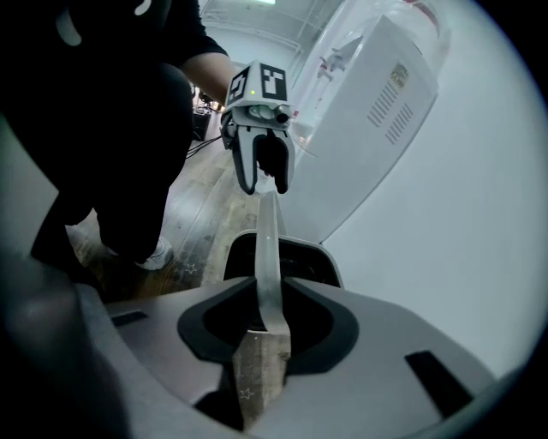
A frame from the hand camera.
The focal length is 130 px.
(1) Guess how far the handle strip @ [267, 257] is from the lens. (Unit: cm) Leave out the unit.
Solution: 11.9
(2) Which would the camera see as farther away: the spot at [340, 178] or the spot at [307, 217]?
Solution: spot at [307, 217]
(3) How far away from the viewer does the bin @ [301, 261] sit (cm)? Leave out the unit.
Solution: 35.9
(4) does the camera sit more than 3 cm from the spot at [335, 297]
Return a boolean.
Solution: true
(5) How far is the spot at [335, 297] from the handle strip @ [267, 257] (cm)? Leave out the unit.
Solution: 7.0
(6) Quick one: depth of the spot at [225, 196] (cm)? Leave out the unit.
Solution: 67.9
